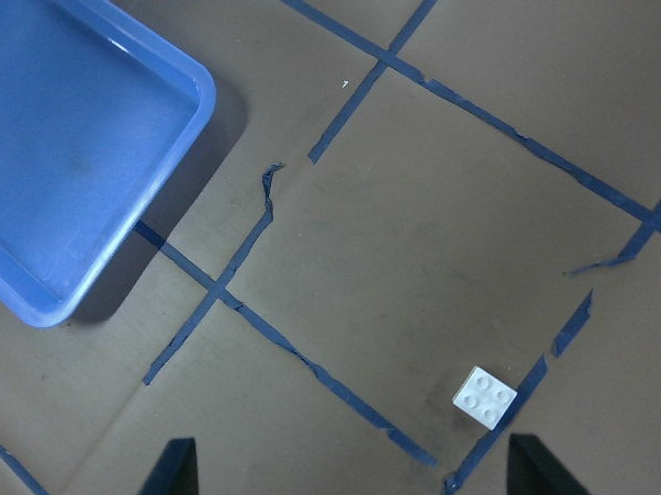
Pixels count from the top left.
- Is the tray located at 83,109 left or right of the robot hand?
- Left.
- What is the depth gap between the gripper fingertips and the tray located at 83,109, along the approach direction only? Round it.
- 0.34 meters.
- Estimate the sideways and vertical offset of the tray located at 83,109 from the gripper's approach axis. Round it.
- Left 0.23 meters, then up 0.17 meters.
